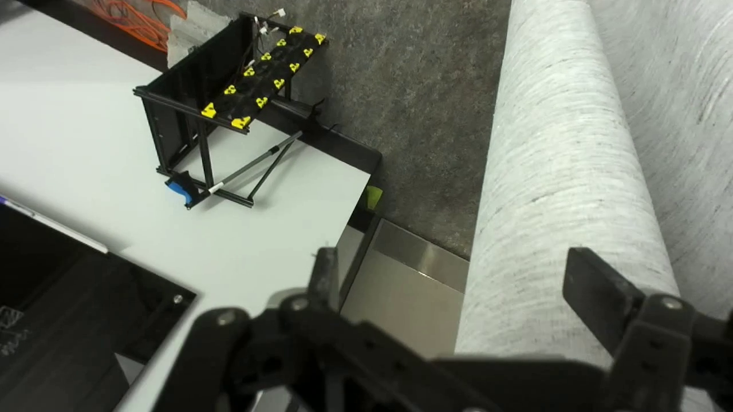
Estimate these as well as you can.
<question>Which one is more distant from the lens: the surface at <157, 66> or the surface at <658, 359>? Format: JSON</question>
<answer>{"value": "surface at <157, 66>"}</answer>
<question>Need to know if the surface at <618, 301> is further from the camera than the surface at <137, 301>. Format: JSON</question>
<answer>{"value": false}</answer>
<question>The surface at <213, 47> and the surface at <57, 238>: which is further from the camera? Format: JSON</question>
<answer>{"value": "surface at <213, 47>"}</answer>
